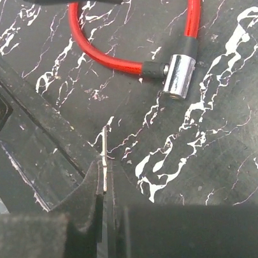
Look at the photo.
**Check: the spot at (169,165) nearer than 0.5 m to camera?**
yes

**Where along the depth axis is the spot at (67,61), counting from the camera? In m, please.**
0.38 m

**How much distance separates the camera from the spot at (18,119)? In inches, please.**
16 in

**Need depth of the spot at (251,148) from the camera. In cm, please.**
25 cm

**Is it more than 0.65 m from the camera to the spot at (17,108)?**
no

